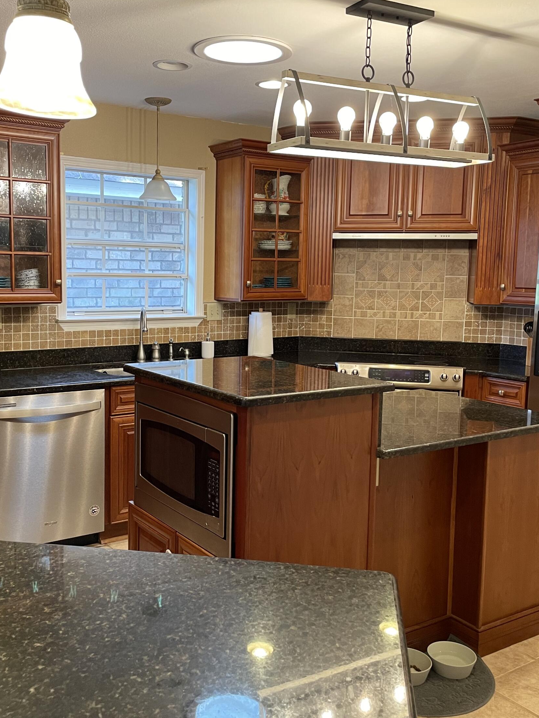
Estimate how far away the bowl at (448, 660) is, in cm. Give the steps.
Edge pixels: (429, 656), (476, 656)
Physical size ≈ 17.9 cm
Size in the image = 476 - 429 = 47 px
Focal length ≈ 730 px
Distance from the camera = focal length × physical size / size in the image = 730 × 17.9 / 47 = 278.0 cm
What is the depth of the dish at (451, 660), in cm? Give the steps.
Edge pixels: (429, 656), (476, 656)
Physical size ≈ 18.0 cm
Size in the image = 476 - 429 = 47 px
Distance from the camera = focal length × physical size / size in the image = 730 × 18.0 / 47 = 279.6 cm
